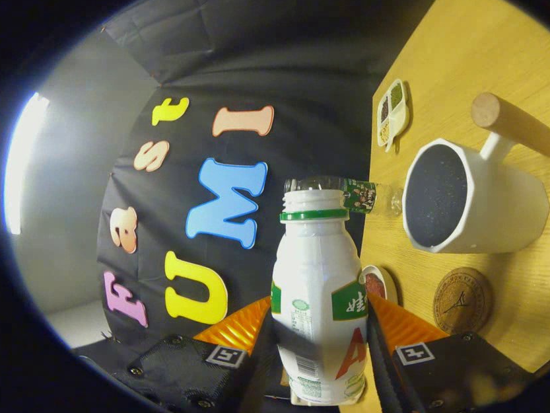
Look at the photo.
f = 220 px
The round brown coaster is how far from the camera? Not visible? Then just say "null". 12.1 cm
What's the camera depth reading for the white cup? Not visible? Then just say "null". 5.7 cm
Does this frame include the small round dish? Write 1 for yes and 0 for no. 1
Tell me how far into the scene point column 354, row 263 sits, measured from the camera. 10.1 cm
Find a white juice bottle. Give the pixel, then the depth in cm. Not visible? Then just say "null". column 319, row 294, 9.2 cm
